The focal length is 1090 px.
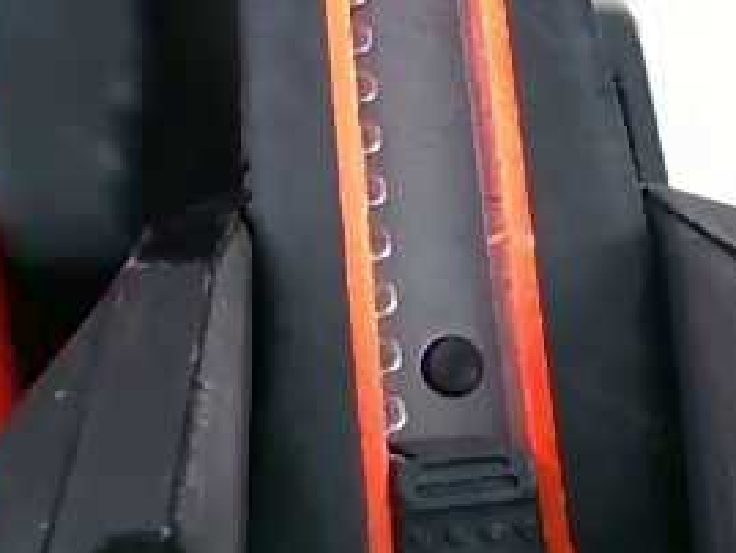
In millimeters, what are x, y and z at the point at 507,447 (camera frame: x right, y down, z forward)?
(11, 13, 86)

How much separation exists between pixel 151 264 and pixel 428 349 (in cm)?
2.5

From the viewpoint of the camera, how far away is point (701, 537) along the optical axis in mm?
79

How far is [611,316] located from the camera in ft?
0.281

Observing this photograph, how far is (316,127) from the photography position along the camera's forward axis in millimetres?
90

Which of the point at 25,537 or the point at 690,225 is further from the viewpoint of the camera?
the point at 690,225

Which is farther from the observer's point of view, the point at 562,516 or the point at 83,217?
the point at 83,217

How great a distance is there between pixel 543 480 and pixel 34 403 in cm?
3.8

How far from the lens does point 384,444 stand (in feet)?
0.276

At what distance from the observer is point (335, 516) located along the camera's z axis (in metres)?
0.081

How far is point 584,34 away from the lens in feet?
0.301

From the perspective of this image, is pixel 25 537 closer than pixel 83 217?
Yes

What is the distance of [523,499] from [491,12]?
40mm

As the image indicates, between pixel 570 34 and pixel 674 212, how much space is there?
18mm

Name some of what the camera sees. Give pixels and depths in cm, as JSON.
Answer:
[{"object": "slim orange-black utility knife", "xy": [417, 61], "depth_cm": 9.6}]

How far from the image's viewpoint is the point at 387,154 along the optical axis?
3.69 inches

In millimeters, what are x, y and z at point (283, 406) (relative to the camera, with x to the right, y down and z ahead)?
(-6, 10, 83)

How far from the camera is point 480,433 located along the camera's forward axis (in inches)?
3.42
